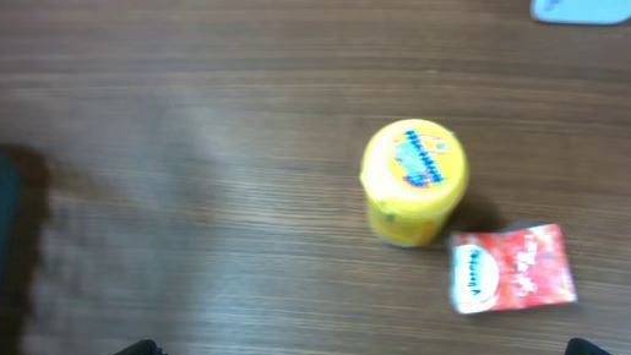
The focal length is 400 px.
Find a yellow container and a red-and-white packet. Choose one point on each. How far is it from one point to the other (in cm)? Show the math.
Yellow container: pixel (415, 170), depth ≈ 20.6 cm
Red-and-white packet: pixel (511, 265), depth ≈ 25.3 cm
Offset across the image ≈ 8.6 cm
Depth offset = 25.3 − 20.6 = 4.7 cm
Total distance = √(offset across the image² + depth offset²) = √(8.6² + 4.7²) = 9.8 cm
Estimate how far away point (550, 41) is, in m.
0.341
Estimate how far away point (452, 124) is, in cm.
32.1
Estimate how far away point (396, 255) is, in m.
0.291
